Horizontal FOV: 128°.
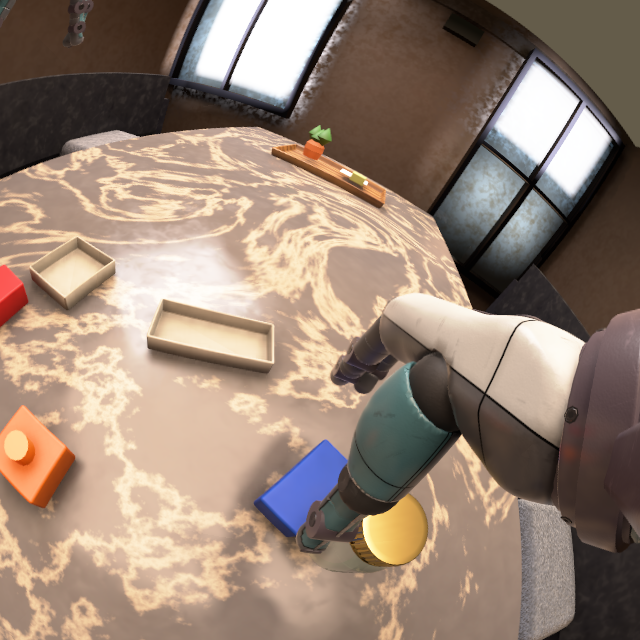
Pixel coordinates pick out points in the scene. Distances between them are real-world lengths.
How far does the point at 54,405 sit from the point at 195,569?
0.19m

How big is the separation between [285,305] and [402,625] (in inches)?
16.94

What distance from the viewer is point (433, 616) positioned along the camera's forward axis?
6.55 inches

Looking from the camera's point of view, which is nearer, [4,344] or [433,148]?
[4,344]

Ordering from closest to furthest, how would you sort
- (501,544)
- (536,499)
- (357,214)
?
1. (536,499)
2. (501,544)
3. (357,214)

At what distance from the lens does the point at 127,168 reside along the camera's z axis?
50.2cm

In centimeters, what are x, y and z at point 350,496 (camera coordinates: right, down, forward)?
(1.3, 7.5, 10.5)

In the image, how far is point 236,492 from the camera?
0.21 m

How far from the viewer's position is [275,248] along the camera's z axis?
51.0 cm

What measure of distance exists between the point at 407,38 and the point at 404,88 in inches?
17.28

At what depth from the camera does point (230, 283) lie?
0.39 metres

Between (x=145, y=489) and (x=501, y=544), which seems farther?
(x=501, y=544)

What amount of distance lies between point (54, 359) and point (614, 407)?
0.37 m

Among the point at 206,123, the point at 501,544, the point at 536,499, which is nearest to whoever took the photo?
the point at 536,499

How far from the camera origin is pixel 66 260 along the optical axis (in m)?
0.27

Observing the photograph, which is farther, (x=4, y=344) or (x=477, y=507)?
(x=477, y=507)

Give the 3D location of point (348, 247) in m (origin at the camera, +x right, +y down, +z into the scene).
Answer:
(0.066, -0.169, 0.651)

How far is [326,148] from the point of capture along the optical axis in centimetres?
197.6

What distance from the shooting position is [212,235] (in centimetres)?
45.5

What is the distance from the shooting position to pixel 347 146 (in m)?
1.93

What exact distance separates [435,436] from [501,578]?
1.282 feet

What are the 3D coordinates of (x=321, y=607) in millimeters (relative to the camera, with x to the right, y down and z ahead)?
(1, 247, 157)

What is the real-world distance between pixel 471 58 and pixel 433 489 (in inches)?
99.35
